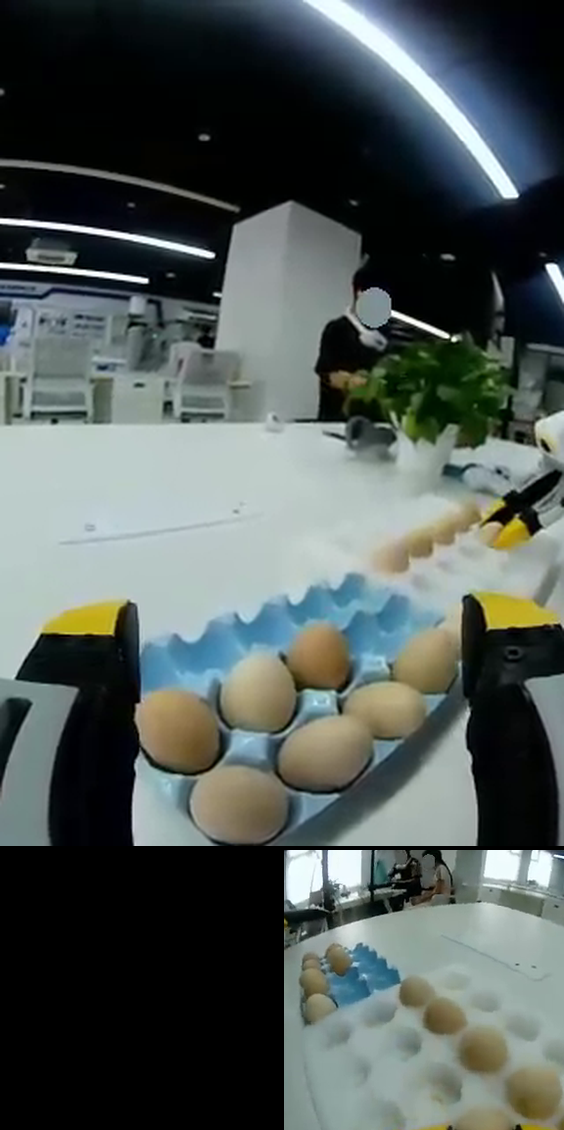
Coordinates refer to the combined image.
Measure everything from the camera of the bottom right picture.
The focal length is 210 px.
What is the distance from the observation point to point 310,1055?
0.172 m

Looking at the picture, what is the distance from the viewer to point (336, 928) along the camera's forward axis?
750 millimetres

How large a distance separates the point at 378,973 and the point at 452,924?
39.5 centimetres

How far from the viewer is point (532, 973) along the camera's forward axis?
33.2 cm

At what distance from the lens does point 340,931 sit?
27.24 inches

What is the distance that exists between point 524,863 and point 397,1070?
697.5 cm

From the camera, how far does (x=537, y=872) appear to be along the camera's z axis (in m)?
5.187

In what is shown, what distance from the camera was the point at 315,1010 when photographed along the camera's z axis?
213mm

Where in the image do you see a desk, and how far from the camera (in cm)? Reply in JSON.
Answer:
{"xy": [386, 891], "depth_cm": 202.7}

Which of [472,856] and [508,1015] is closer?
[508,1015]

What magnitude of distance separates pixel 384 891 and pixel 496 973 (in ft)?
6.818

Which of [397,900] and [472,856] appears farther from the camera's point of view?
[472,856]

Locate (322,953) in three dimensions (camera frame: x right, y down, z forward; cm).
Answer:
(-28.3, -11.0, 51.3)

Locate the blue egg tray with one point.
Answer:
(367, 970)

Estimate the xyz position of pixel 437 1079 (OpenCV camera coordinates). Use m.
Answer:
(0.008, 0.065, 0.140)

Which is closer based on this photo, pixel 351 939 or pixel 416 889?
pixel 351 939

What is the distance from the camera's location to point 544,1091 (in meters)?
0.101

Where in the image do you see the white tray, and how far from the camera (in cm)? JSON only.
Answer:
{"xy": [354, 1106], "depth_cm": 12.8}

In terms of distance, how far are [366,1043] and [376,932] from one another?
0.482 metres

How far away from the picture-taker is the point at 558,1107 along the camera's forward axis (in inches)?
3.94
